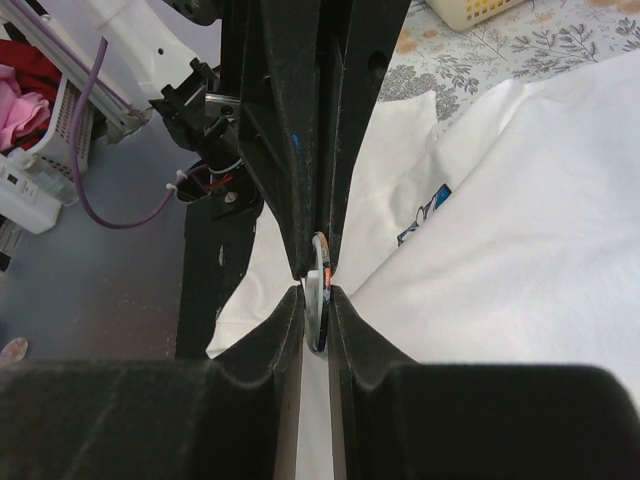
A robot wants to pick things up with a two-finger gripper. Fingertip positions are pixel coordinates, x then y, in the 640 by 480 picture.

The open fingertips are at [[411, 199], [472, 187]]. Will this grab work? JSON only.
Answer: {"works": true}

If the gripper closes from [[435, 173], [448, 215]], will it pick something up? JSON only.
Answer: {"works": false, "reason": "slips"}

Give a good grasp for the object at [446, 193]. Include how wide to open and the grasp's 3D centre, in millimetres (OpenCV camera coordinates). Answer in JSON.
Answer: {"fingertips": [[426, 192], [460, 198]], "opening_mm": 35, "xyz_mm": [122, -49, 391]}

